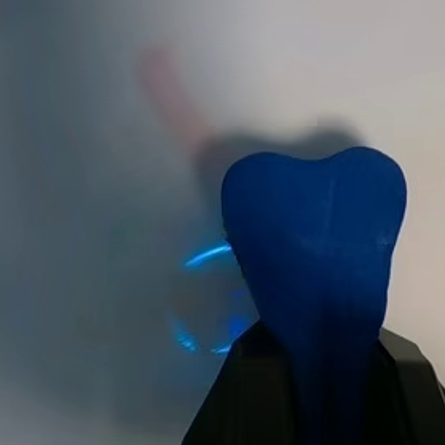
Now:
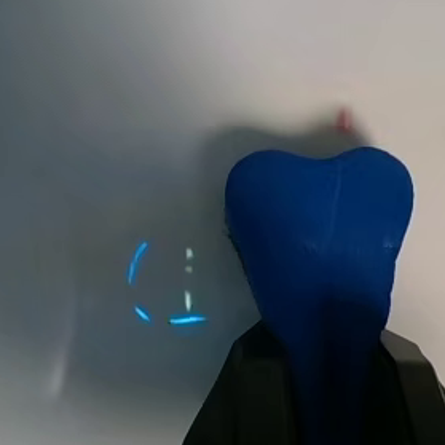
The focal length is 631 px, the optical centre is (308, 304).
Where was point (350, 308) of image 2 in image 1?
moved
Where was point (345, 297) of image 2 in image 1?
moved
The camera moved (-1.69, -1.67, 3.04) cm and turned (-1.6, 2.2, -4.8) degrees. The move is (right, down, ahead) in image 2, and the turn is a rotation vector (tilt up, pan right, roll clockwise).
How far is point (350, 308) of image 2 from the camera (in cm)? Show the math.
In image 1: it moved, so can't triangulate
Estimated depth ≈ 12.0 cm
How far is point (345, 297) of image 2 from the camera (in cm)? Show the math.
In image 1: it moved, so can't triangulate
Estimated depth ≈ 12.0 cm
